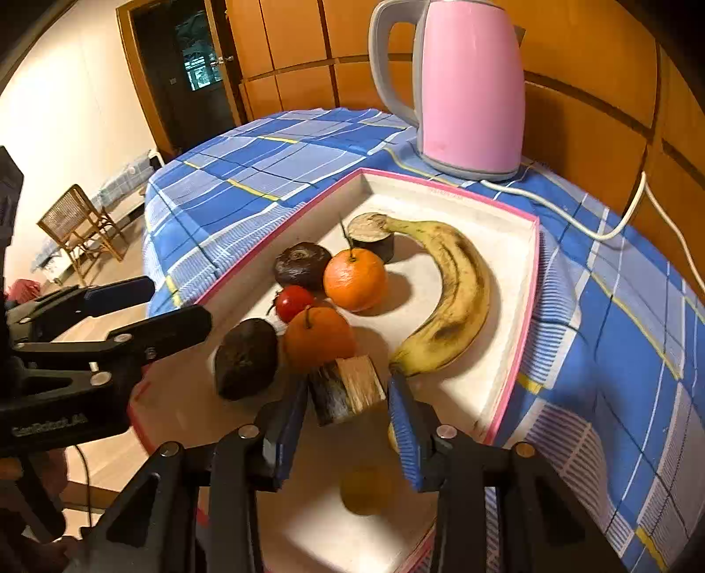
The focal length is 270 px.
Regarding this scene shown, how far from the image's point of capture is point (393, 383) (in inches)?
4.22

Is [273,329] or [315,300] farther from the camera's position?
[315,300]

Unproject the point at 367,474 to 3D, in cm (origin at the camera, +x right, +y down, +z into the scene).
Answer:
(0.9, 7.4, 10.4)

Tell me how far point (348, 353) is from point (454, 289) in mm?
71

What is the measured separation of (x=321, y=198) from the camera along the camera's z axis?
229mm

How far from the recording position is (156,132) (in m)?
1.519

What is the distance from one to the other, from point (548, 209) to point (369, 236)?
0.736 ft

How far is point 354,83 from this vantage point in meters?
0.520

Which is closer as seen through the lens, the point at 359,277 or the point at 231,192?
the point at 359,277

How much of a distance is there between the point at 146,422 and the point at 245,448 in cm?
11.7

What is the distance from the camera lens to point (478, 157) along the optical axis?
0.251m

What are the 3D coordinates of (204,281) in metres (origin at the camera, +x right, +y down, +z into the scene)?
(-0.126, -0.023, 0.216)

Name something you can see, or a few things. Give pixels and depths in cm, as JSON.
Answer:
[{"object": "pink kettle", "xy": [467, 88], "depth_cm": 19.4}, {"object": "cut cane stub", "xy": [372, 236], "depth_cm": 18.6}, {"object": "tomato", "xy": [294, 302], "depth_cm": 16.2}, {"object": "banana", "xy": [458, 291], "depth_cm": 14.5}, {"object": "pink-rimmed white tray", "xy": [520, 335], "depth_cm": 12.4}]

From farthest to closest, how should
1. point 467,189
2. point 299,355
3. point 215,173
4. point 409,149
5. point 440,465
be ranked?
point 215,173
point 409,149
point 467,189
point 299,355
point 440,465

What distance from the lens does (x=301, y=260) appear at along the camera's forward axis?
7.15 inches

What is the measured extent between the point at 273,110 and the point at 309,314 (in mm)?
1153

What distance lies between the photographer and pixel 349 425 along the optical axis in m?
0.133

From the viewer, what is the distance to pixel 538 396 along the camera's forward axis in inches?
4.86
